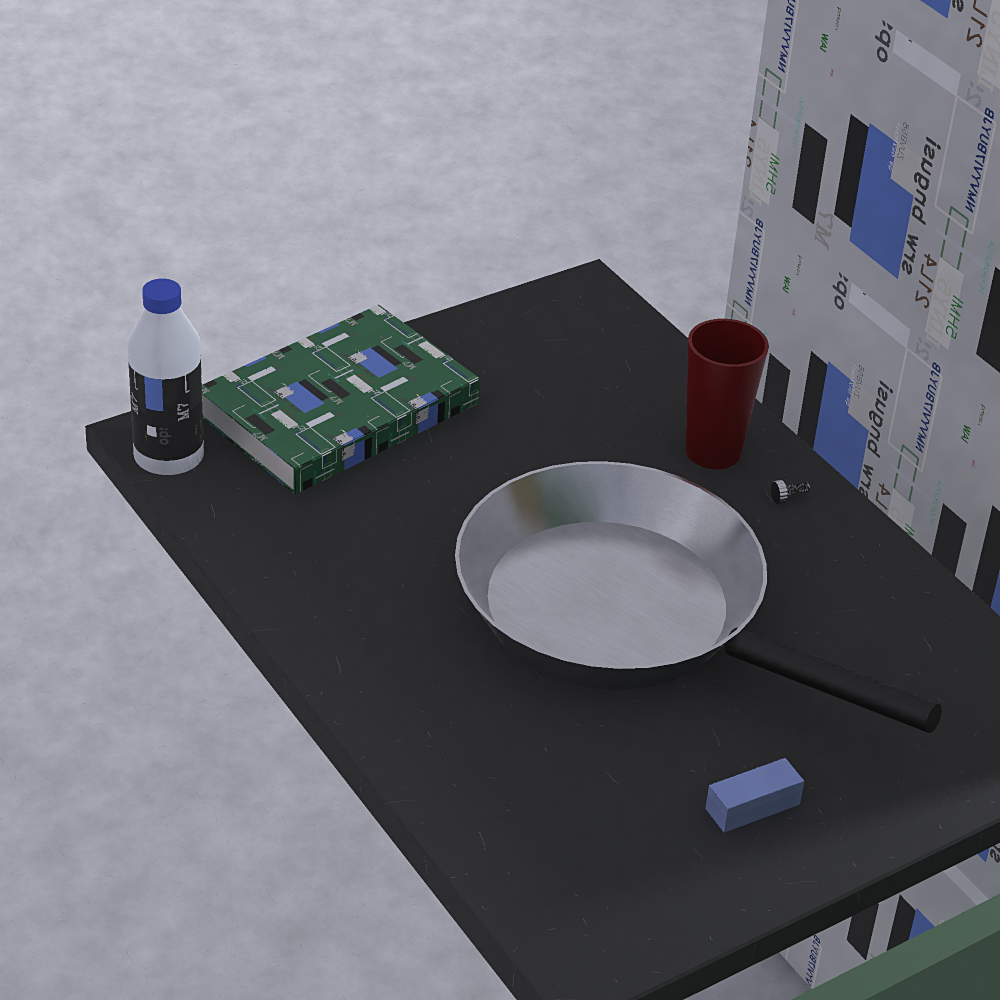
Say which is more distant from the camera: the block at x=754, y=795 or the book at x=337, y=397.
book
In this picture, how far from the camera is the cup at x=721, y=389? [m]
1.97
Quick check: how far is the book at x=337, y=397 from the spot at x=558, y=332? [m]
0.24
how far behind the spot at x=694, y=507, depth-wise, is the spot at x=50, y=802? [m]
0.92
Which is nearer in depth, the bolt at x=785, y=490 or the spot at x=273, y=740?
bolt at x=785, y=490
